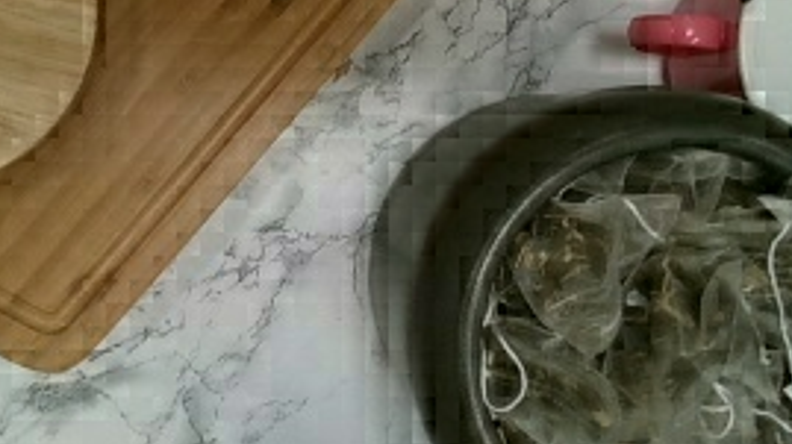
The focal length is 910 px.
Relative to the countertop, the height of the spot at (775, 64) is 8.3 centimetres.
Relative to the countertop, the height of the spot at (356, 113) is 0.0 centimetres.
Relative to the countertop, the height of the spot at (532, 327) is 14.3 centimetres.
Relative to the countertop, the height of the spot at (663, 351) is 14.9 centimetres.
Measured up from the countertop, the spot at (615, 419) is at 14.8 centimetres.
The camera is 40.5 centimetres above the countertop.
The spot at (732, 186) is 14.2 centimetres above the countertop.
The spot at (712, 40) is 7.2 centimetres above the countertop.
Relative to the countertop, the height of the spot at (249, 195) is 0.0 centimetres.
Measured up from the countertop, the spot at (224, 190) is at 1.8 centimetres.
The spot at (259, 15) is 1.6 centimetres above the countertop.
